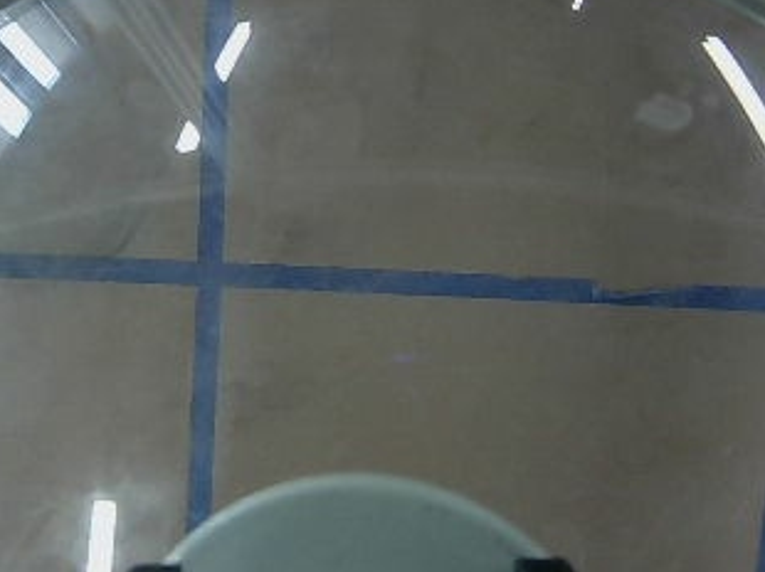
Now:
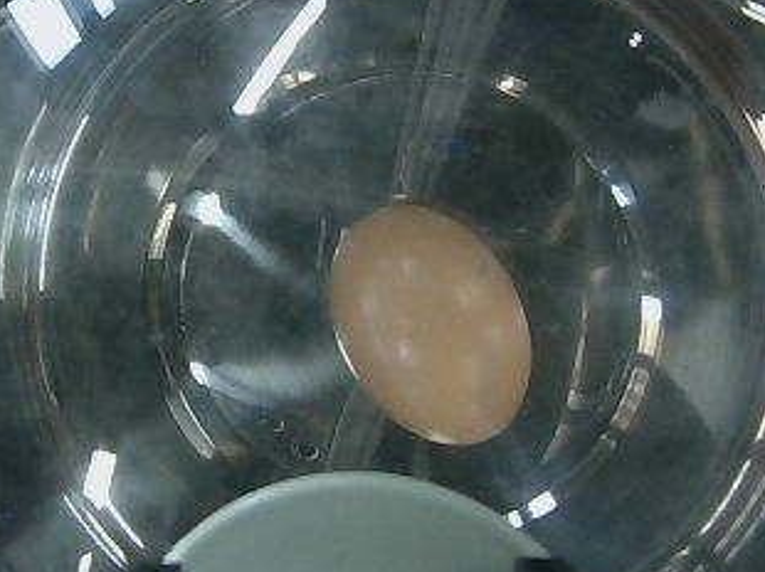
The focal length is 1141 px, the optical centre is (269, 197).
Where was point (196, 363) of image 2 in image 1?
out of view
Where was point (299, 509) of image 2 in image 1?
moved
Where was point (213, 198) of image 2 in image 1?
out of view
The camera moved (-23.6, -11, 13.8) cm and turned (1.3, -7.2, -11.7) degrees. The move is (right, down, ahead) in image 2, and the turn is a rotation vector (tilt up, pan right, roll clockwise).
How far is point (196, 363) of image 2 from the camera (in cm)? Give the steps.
Same point in image 1: out of view, so can't triangulate
Depth ≈ 27.8 cm
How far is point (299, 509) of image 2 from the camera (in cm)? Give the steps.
Same point in image 1: it moved, so can't triangulate
Depth ≈ 15.6 cm
